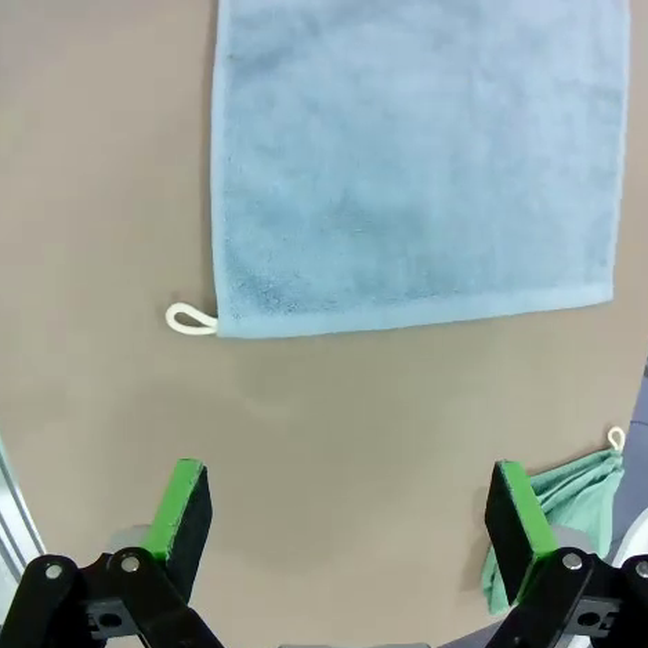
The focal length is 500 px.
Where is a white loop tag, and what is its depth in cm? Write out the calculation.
Position in the image: (210, 324)
Edge pixels: (168, 311), (214, 333)
Size in the image = √((214 - 168)² + (333 - 311)²) = 51 px
True size ≈ 3.1 cm
Distance = focal length · true size / size in the image = 500 · 3.1 / 51 = 30.4 cm
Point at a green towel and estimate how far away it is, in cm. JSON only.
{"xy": [575, 493], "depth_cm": 47.6}
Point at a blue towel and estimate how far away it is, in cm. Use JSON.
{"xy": [419, 152], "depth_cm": 30.3}
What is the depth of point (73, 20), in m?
0.208
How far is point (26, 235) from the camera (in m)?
0.243
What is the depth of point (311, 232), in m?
0.300
